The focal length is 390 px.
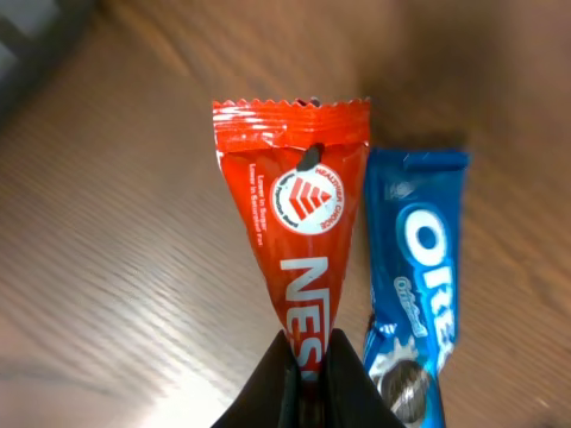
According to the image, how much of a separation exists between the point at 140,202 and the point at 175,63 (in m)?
0.084

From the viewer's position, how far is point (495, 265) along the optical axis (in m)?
0.230

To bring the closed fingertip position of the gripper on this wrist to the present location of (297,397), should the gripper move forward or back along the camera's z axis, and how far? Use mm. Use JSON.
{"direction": "back", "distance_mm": 22}

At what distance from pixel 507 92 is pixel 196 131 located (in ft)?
0.621

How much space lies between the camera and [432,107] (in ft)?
0.750

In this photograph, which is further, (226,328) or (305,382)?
(226,328)

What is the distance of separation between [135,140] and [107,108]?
24 mm

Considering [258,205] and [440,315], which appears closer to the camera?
[258,205]

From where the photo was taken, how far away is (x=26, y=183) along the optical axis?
0.756 ft

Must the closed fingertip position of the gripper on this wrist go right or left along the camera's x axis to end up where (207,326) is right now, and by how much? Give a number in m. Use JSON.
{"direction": "left", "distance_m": 0.050}

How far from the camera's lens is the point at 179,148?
0.230 m

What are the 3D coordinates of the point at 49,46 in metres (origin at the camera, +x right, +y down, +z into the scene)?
(-0.125, -0.089, 0.210)

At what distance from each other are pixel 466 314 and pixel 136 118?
231 mm

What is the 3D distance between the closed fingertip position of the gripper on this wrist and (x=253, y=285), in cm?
13.9

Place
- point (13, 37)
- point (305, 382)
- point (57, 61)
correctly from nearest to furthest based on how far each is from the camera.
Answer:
point (305, 382), point (13, 37), point (57, 61)

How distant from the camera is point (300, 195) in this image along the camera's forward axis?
0.252 ft

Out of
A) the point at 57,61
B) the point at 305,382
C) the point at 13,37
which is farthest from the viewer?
the point at 57,61

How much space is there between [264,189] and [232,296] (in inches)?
6.48

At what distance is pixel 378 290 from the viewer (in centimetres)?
22.0

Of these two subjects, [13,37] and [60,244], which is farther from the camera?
[60,244]

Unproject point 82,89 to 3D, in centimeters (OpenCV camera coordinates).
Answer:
(-11.7, -7.2, 22.9)

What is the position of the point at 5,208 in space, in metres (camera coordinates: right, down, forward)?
(-0.162, -0.003, 0.231)

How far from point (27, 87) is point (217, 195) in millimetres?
120

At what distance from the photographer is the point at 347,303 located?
0.761 ft

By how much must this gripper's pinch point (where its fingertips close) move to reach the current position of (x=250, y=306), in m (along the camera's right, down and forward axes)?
(-0.025, 0.021, 0.137)

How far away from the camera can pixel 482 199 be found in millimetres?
229

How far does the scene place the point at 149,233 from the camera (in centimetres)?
23.1
